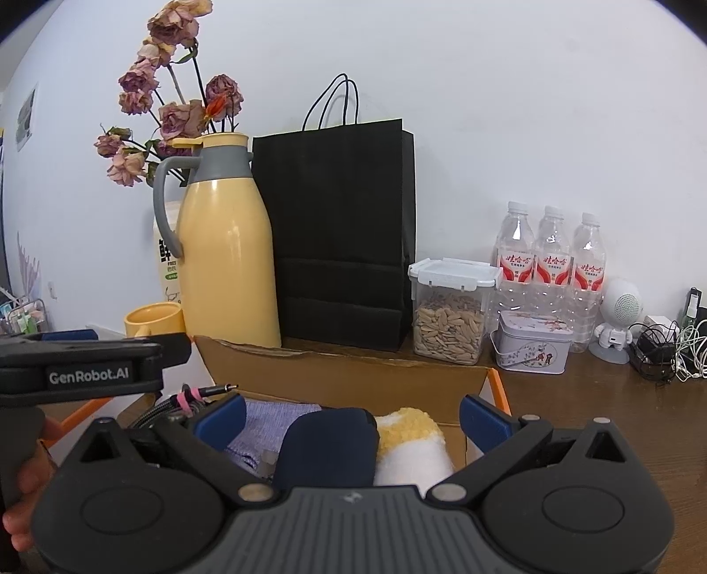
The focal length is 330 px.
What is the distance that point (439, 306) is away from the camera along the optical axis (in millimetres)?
421

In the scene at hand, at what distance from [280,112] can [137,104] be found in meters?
0.28

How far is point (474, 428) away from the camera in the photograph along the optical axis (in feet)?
0.39

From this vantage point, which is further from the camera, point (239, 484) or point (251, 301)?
point (251, 301)

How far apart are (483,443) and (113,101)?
1168 mm

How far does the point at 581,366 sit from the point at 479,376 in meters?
0.26

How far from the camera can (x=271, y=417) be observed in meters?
0.32

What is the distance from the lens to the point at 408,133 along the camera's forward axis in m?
0.43

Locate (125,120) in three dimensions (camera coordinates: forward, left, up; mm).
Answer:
(633, 649, 562)

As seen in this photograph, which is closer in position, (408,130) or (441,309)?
(441,309)

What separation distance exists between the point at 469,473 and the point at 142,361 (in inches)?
4.66

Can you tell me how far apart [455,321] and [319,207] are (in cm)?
25.1

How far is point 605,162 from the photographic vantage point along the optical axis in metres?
0.37

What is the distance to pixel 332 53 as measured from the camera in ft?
1.48

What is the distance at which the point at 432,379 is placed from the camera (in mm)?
296

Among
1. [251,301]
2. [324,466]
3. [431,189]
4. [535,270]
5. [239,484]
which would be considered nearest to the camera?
[239,484]

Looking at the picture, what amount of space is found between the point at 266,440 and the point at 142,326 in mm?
244

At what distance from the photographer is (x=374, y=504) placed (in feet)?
0.17

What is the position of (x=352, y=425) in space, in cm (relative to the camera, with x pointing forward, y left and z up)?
(20.3, 0.1, -6.8)

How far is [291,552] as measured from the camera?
4.0 cm

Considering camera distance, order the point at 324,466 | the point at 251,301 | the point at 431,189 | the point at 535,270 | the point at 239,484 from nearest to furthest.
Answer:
1. the point at 239,484
2. the point at 324,466
3. the point at 251,301
4. the point at 535,270
5. the point at 431,189

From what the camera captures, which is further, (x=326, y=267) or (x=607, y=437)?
(x=326, y=267)

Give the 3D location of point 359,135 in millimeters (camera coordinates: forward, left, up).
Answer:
(398, -7, 250)
